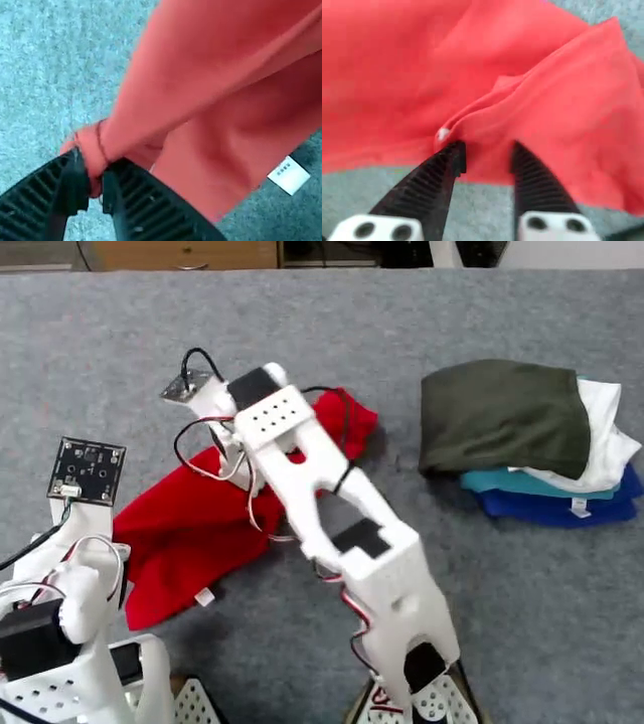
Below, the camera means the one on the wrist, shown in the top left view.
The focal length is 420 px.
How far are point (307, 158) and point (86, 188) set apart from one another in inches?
6.11

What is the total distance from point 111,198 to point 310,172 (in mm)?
155

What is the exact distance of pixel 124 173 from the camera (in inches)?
4.72

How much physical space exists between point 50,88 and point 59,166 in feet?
0.511

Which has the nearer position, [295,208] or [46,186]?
[46,186]

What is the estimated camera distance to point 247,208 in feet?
0.805

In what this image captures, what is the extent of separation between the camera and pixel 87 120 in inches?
10.28

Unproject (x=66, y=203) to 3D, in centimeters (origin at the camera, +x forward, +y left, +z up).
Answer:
(11.7, 2.6, -2.4)

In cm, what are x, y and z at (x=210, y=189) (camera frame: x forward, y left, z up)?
(19.4, -2.2, -3.1)

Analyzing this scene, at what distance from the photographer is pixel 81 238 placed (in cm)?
26.1

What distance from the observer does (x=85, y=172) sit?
0.123 m

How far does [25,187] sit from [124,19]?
0.559ft

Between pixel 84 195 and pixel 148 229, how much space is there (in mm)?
32

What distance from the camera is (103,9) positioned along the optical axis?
0.850ft

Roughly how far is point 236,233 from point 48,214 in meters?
0.168

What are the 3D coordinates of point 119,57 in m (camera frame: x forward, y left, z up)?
(0.258, 0.026, 0.039)

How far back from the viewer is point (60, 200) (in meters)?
0.110

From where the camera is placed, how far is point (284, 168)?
23.7 cm

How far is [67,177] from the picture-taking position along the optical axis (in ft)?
0.383
